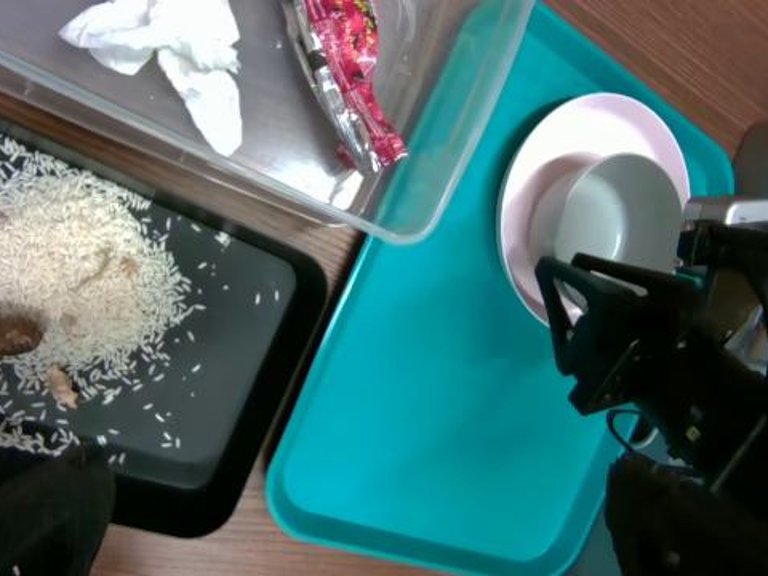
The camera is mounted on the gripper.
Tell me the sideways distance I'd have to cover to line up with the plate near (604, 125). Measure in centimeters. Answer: 18.6 cm right
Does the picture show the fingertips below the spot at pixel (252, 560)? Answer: no
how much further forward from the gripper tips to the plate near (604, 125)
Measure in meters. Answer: approx. 0.343 m
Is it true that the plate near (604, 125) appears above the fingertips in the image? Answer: yes
